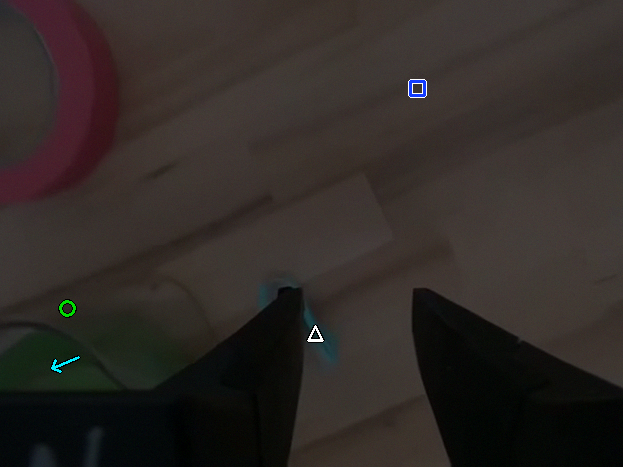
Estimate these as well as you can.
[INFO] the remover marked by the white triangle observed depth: 24.1 centimeters.
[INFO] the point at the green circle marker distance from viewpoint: 25.2 centimeters.
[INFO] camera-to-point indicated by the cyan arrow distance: 20.7 centimeters.
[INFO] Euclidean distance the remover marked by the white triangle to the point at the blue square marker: 14.6 centimeters.
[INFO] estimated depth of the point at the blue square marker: 22.2 centimeters.
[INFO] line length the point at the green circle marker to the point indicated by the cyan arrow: 5.3 centimeters.
